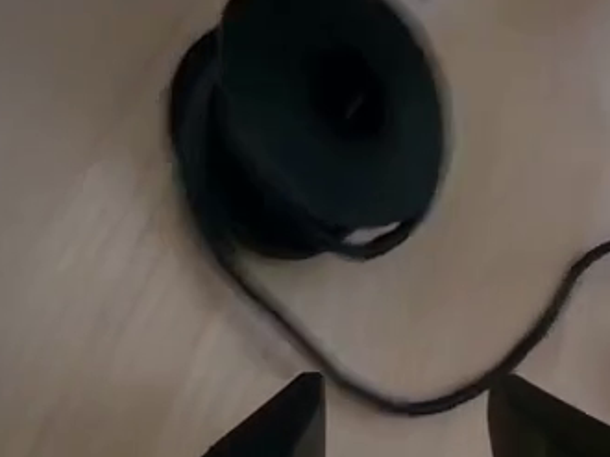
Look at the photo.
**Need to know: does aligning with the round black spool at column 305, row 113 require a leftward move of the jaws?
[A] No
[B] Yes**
B

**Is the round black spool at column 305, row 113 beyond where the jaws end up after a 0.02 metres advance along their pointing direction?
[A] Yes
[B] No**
A

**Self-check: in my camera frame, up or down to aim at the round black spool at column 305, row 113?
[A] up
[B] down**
A

